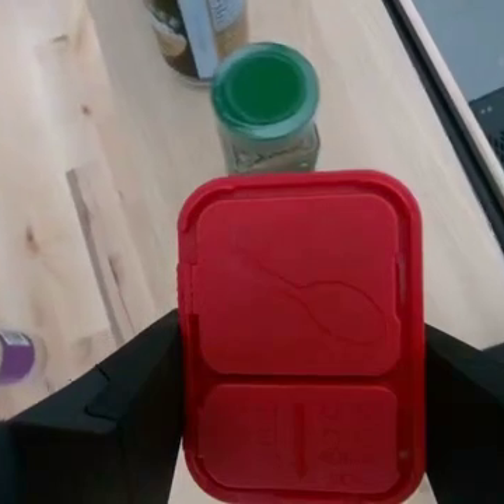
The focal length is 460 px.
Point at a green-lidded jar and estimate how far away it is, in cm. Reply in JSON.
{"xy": [266, 102], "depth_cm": 18.2}
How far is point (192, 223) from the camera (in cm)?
9.0
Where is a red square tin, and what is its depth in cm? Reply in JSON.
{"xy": [300, 329], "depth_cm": 8.5}
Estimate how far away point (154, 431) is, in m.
0.073
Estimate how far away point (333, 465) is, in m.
0.084
